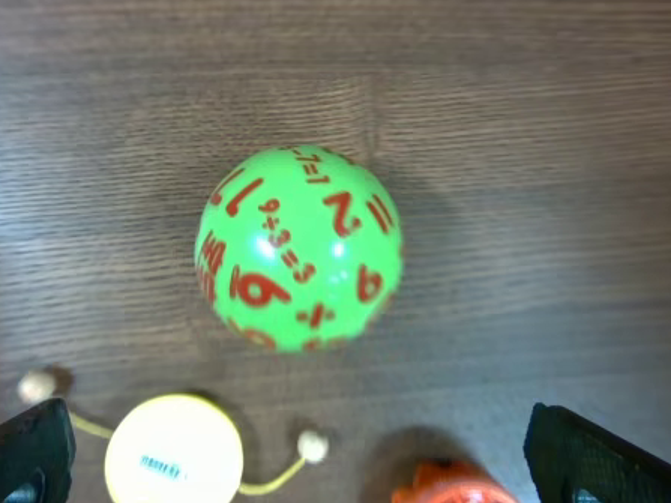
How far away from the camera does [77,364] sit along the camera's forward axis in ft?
0.591

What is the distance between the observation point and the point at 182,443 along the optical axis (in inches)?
6.98

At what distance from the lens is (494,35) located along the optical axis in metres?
0.202

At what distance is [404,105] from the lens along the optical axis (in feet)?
0.646

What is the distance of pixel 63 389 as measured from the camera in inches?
7.07

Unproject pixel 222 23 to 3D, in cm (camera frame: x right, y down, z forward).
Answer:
(-4.4, -8.9, 18.6)

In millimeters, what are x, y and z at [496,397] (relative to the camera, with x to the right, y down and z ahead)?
(66, 60, 205)

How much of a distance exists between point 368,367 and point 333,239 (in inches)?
3.42

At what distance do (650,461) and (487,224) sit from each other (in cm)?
14.0

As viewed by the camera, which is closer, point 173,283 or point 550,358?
point 173,283

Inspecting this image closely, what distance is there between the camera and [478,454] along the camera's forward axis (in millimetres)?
204

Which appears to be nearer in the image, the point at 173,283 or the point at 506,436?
the point at 173,283

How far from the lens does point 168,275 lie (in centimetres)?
18.5

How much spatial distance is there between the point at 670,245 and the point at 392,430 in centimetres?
14.3

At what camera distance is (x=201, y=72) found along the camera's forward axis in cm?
18.5

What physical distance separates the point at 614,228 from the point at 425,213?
3.28 inches

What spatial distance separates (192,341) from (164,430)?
1.31 inches

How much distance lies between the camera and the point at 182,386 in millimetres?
186

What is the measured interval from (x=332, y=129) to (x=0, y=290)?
5.52 inches

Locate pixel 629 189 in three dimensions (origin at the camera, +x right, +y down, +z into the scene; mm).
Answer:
(125, -26, 212)
